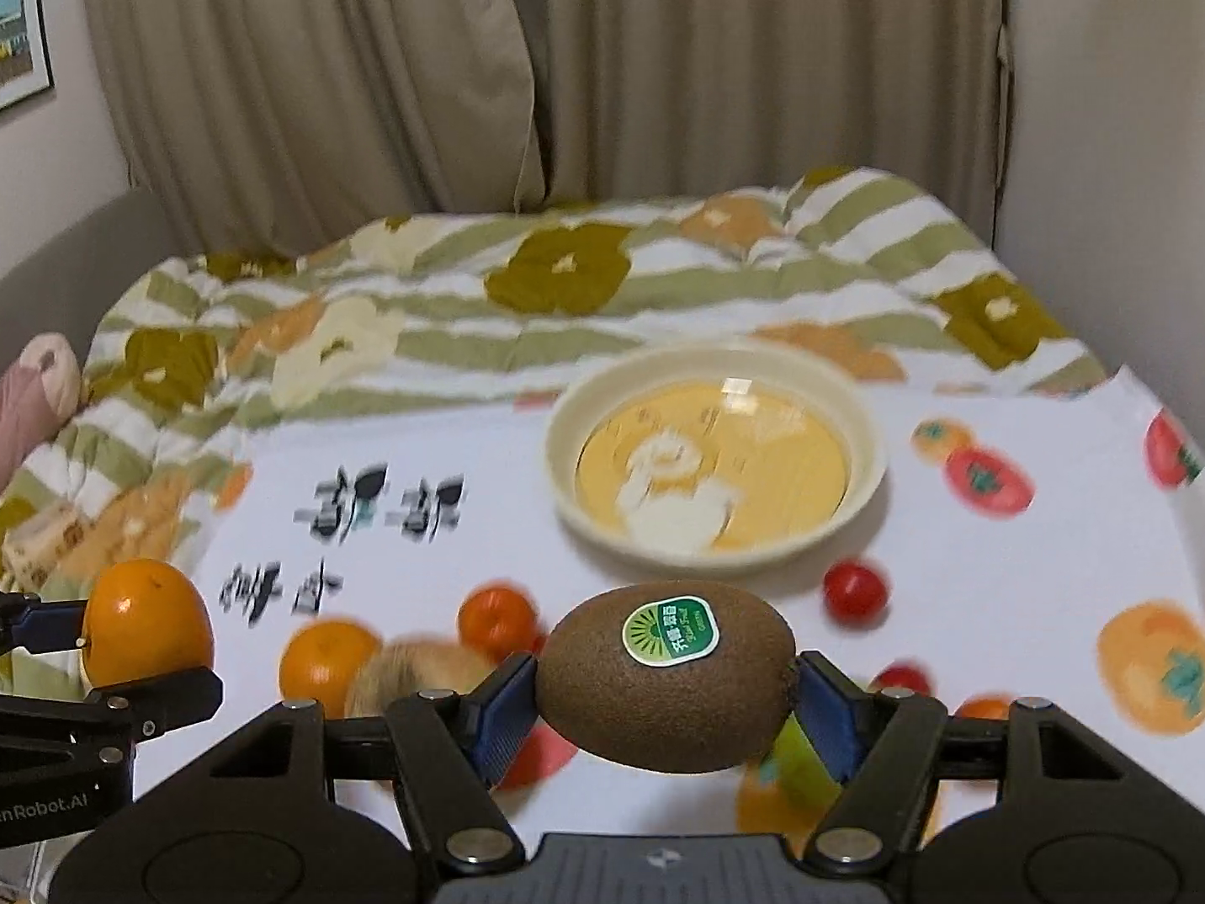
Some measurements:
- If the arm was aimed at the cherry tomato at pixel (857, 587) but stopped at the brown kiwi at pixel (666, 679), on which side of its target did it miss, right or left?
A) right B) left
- B) left
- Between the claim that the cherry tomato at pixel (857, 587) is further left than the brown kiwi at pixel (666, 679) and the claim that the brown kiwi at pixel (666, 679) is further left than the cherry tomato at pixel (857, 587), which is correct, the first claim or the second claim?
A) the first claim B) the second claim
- B) the second claim
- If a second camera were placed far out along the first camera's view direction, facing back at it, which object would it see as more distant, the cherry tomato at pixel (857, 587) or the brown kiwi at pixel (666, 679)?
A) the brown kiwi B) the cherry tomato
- A) the brown kiwi
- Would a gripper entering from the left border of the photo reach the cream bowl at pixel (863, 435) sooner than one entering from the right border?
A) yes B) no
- B) no
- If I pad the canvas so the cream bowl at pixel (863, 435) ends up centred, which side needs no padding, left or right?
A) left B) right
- A) left
